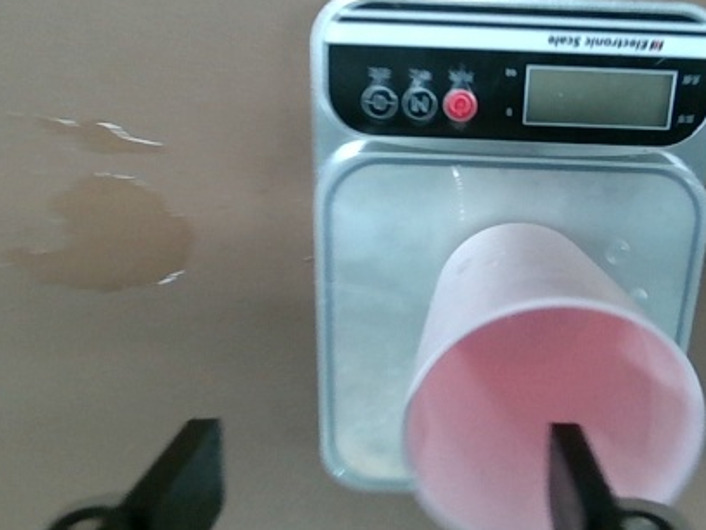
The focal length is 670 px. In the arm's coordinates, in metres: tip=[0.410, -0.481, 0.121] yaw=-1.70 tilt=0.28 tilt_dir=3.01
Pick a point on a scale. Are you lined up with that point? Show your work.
Scale: pixel (474, 115)
Going straight down, the gripper lands at: (399, 271)
Offset right in the image ≈ 0.029 m
Offset up in the image ≈ 0.055 m
Image right, in the arm's axes = (cos(yaw), sin(yaw)) = (cos(-1.70), sin(-1.70)) = (-0.129, -0.992)
Image up, in the arm's axes = (-sin(yaw), cos(yaw)) = (0.992, -0.129)
Move = offset right × image right + offset up × image up = 0.029 × (-0.129, -0.992) + 0.055 × (0.992, -0.129) = (0.051, -0.036) m
Goal = tip + move = (0.410, -0.481) + (0.051, -0.036) = (0.461, -0.517) m
Length of the move = √(0.051² + (-0.036)²) = 0.062 m
Lined up (within 0.02 m)? 0.062 ≥ 0.02, so no
